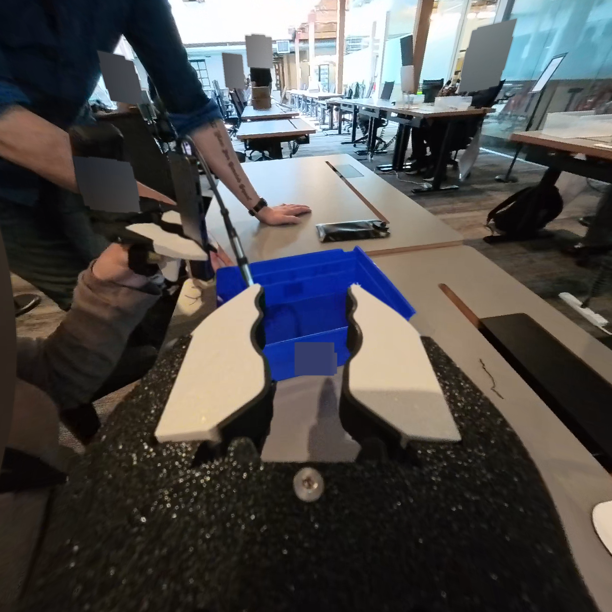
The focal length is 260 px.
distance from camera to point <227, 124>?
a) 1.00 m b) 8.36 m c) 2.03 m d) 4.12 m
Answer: d
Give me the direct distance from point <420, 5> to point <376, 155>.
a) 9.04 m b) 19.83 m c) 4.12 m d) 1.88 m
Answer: d
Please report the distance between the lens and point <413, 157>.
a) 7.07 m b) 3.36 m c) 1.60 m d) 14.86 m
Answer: b
